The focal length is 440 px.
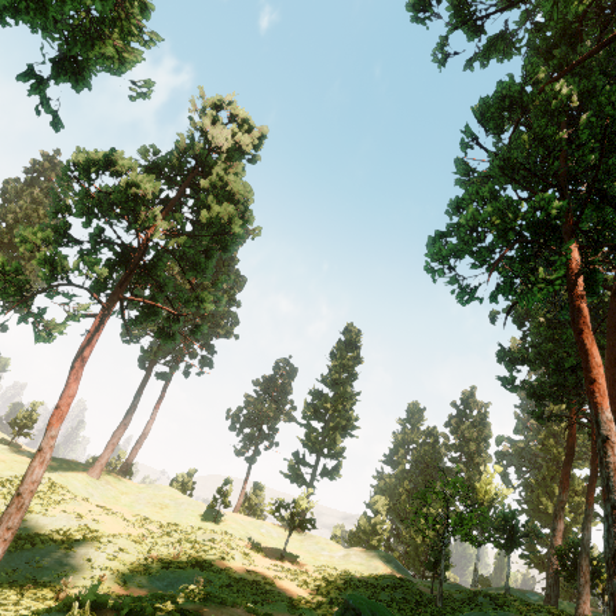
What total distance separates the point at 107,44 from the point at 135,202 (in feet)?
24.9

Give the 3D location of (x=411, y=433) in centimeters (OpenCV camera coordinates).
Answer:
(1754, 2091, 7142)

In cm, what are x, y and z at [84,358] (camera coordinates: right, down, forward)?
(-809, 186, 1720)

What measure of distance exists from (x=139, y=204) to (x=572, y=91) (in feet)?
53.1

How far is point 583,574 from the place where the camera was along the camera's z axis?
2376 cm

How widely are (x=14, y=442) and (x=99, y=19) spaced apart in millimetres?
71647

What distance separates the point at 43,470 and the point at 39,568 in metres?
9.30

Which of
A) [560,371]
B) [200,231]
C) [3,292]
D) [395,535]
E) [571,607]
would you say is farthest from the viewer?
[395,535]

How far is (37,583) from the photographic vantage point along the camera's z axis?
20.2 m

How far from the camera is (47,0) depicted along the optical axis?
12.0 metres

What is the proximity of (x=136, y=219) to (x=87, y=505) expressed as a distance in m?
22.4

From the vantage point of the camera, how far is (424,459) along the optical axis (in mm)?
62699

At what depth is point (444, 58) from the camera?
2260 centimetres

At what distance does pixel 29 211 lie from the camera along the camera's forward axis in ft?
166

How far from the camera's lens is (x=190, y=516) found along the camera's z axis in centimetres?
3768

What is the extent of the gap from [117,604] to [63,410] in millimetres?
7501

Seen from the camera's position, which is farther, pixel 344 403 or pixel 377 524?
pixel 377 524

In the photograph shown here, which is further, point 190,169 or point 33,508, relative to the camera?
point 33,508

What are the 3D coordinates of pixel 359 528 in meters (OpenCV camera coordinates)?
(6.84, 28.12, 55.43)

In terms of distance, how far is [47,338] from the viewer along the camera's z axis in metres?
15.8

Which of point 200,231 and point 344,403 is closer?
point 200,231

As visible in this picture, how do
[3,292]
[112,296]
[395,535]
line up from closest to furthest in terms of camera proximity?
[3,292], [112,296], [395,535]

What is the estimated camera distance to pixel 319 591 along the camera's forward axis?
25.5m
